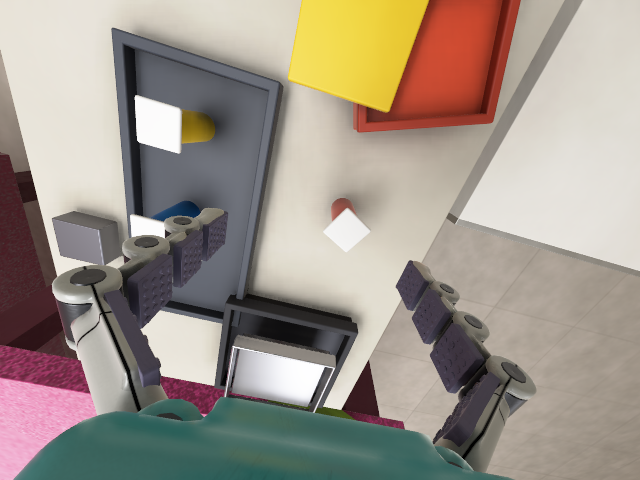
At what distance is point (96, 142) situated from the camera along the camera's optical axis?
26.0cm

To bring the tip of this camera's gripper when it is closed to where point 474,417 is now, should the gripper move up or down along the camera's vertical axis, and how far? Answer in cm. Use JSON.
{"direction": "down", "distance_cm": 4.2}

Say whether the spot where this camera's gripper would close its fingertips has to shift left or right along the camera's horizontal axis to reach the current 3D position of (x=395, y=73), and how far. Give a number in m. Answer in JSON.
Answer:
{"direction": "right", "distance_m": 0.058}

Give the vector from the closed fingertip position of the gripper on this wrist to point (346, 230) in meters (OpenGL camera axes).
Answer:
(0.027, 0.016, -0.073)

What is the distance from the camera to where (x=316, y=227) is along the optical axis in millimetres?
299

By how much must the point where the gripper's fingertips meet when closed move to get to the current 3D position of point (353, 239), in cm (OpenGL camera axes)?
(3.4, 0.8, -7.7)

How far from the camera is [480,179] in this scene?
17.14 inches

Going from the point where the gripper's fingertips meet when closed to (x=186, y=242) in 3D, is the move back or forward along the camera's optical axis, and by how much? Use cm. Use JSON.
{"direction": "back", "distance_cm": 5.0}

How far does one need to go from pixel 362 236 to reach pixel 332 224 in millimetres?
32

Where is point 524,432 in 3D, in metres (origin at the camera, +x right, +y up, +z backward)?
(1.549, -1.458, -1.755)

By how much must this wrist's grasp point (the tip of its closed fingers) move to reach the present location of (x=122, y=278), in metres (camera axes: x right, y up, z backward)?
(-0.065, -0.006, 0.071)

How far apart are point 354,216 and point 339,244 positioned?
32 mm

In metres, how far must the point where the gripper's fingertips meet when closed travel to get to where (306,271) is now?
0.183

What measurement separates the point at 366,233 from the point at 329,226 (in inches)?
1.43

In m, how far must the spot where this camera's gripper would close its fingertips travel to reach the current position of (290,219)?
0.154

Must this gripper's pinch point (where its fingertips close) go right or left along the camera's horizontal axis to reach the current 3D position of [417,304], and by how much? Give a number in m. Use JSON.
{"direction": "right", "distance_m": 0.059}

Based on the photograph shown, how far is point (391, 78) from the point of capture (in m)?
0.176

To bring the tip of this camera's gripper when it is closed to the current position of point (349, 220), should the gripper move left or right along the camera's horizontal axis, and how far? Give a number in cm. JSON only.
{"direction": "right", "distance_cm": 2.9}

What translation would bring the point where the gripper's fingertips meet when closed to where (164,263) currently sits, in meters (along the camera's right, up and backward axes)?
(-0.056, -0.001, 0.063)

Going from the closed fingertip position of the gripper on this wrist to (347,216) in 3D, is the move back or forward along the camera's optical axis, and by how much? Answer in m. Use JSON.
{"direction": "forward", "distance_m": 0.067}
